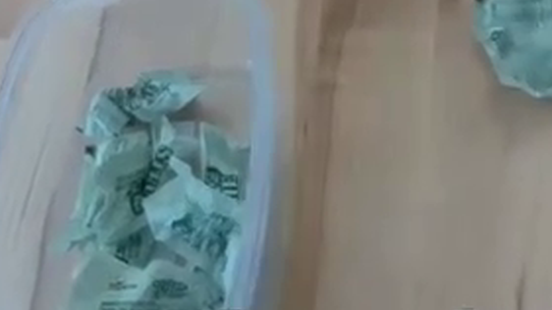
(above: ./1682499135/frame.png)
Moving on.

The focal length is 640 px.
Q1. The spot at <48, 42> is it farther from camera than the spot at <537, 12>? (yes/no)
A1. Yes

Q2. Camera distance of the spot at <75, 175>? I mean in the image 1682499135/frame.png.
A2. Around 25.5 centimeters.

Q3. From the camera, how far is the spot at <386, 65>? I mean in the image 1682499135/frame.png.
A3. Approximately 23.4 centimeters.

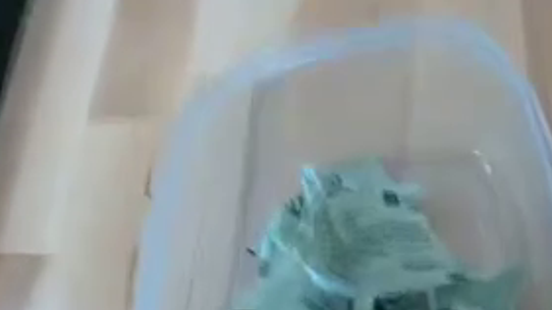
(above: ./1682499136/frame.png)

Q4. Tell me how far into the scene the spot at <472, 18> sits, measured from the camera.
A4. About 20.0 centimeters from the camera.

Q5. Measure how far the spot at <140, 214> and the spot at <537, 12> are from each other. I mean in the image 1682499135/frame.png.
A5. I get 15.1 centimeters.

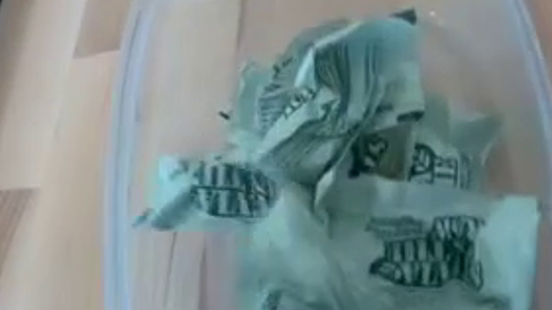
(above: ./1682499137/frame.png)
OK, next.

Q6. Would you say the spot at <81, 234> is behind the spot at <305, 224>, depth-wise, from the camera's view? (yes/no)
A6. Yes

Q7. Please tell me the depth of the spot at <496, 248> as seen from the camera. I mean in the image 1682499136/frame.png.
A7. Somewhere near 16.6 centimeters.

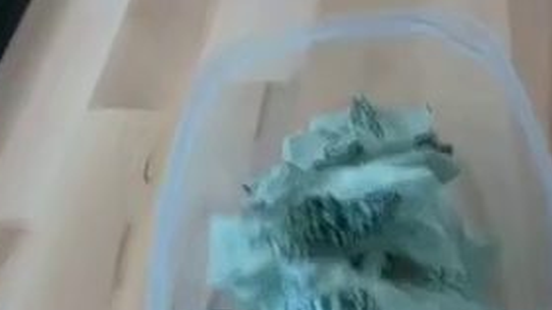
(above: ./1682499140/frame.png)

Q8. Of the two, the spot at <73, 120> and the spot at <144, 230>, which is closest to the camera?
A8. Pretty sure it's the spot at <144, 230>.

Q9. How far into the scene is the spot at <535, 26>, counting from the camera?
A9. About 23.2 centimeters from the camera.

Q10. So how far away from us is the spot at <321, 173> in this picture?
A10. 16.0 centimeters.

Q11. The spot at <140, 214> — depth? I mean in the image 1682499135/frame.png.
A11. Estimated at 21.7 centimeters.

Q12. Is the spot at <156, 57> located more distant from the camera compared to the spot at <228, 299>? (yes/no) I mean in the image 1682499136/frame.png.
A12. Yes

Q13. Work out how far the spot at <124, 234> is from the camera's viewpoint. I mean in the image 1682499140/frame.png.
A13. I'd estimate 22.3 centimeters.

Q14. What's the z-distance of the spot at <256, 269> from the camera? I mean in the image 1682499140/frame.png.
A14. Its depth is about 14.6 centimeters.

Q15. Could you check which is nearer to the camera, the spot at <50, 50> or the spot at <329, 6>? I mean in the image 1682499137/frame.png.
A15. The nearer one is the spot at <329, 6>.

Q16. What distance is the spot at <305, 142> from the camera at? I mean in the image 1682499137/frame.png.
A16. The spot at <305, 142> sits about 14.2 centimeters away.

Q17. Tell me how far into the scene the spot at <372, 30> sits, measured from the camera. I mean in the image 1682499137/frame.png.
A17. Roughly 14.8 centimeters.

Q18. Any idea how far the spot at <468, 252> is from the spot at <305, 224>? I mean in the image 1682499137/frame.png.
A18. 3.6 centimeters

